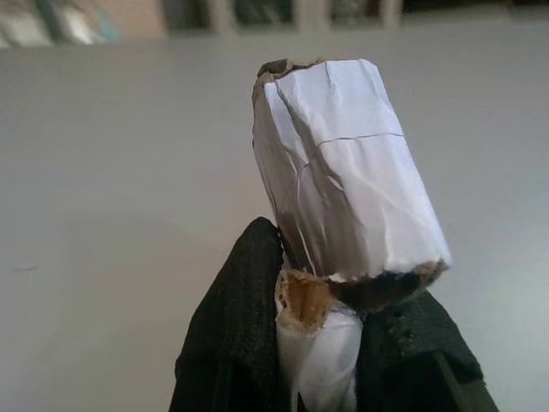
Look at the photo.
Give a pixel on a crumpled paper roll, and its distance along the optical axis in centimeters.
(x=343, y=196), 6.1 cm
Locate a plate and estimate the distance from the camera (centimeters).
I can't see the plate here.
